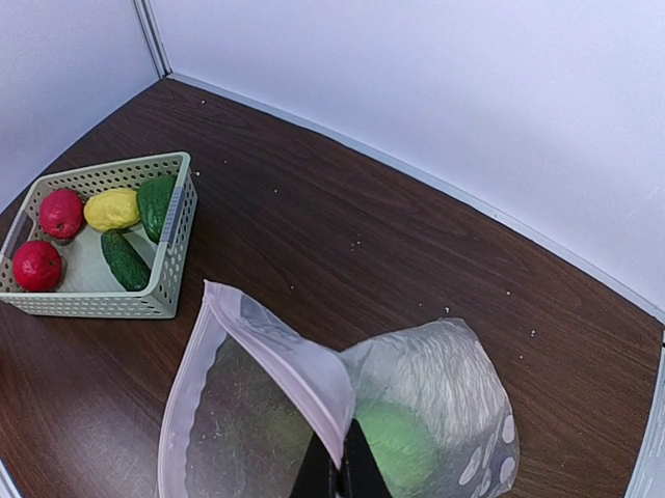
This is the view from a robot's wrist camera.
Operator: Which is farther out, the surface at (36, 232) or the surface at (608, 126)?
[a] the surface at (36, 232) [b] the surface at (608, 126)
Robot: [a]
Operator: Which of these two is further from the camera: the surface at (620, 358), the surface at (204, 66)?
[a] the surface at (620, 358) [b] the surface at (204, 66)
Robot: [b]
Operator: I need to know if the surface at (244, 105) is closer than 500 millimetres to the camera.
[a] Yes [b] No
Robot: [b]
Operator: What's the distance from my viewpoint to the surface at (163, 42)?
[a] 1139 millimetres [b] 663 millimetres
Robot: [b]
Operator: depth from camera for the surface at (416, 68)
[a] 212 millimetres [b] 112 millimetres [c] 764 millimetres [d] 403 millimetres
Robot: [d]
Operator: How much is the distance from the surface at (36, 232) to the surface at (608, 126)?
[a] 1336 millimetres [b] 783 millimetres [c] 2278 millimetres
Robot: [b]
